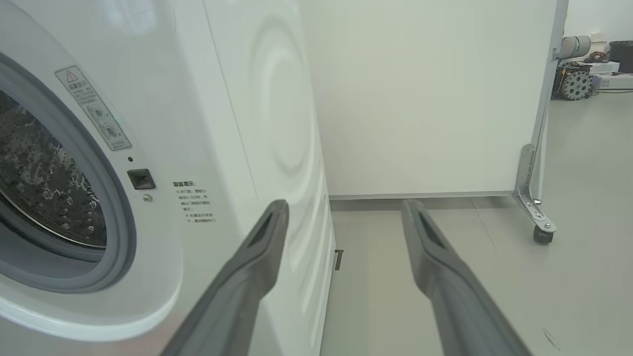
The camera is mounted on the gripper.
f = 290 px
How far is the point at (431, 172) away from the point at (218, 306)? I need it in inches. Approximately 35.4 in
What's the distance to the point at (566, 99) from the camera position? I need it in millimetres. Approximately 1987 mm
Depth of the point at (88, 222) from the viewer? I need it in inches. Approximately 18.4 in
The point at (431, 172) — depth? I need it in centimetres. Approximately 88.1 cm
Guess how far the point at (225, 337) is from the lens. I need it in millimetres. Approximately 58 mm
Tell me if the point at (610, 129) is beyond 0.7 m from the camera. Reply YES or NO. YES
